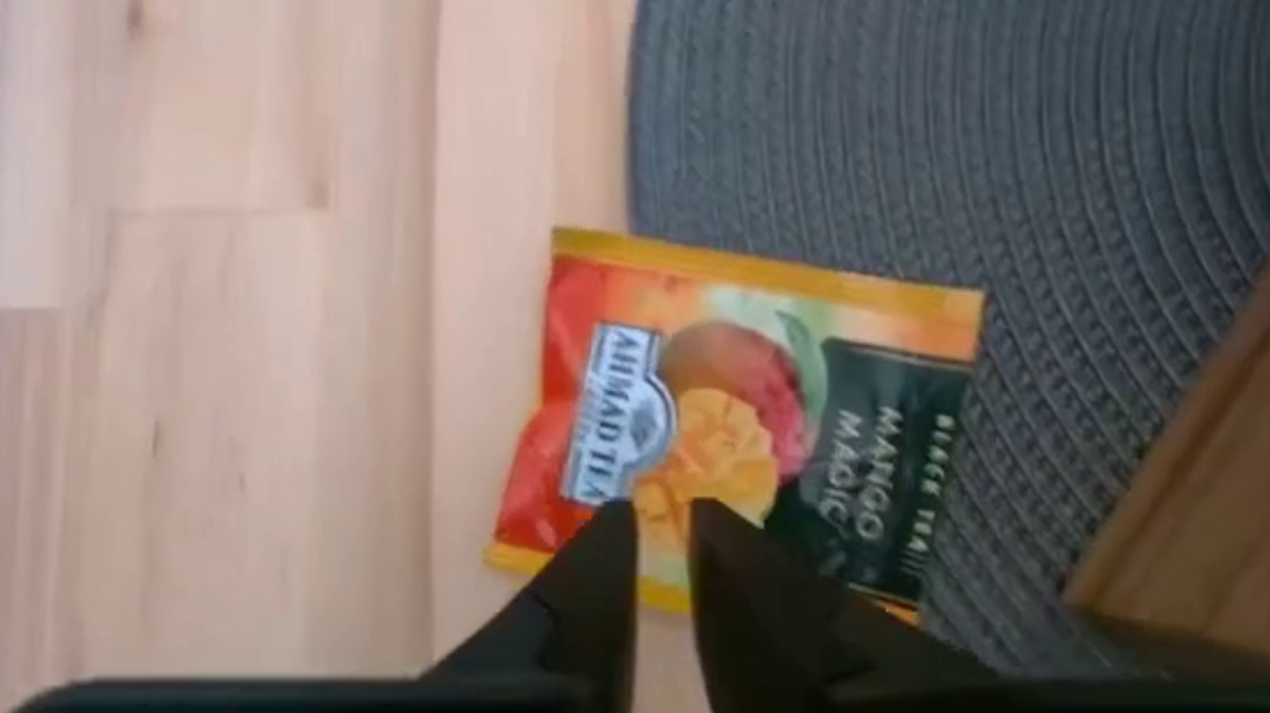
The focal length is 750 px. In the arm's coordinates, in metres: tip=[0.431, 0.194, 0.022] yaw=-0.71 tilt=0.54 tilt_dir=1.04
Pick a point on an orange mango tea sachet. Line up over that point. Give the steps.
Orange mango tea sachet: at (741, 424)
Spot straight below the gripper: (670, 537)
Offset right in the image ≈ 0.014 m
Offset up in the image ≈ 0.020 m
Image right, in the arm's axes = (cos(yaw), sin(yaw)) = (cos(-0.71), sin(-0.71)) = (0.758, -0.652)
Image up, in the arm's axes = (-sin(yaw), cos(yaw)) = (0.652, 0.758)
Move = offset right · image right + offset up · image up = 0.014 · (0.758, -0.652) + 0.020 · (0.652, 0.758) = (0.024, 0.006) m
New position = tip + move = (0.431, 0.194) + (0.024, 0.006) = (0.455, 0.200) m
Distance to move = √(0.024² + 0.006²) = 0.025 m
Lined up to begin with (within 0.02 m)? 0.025 ≥ 0.02, so no
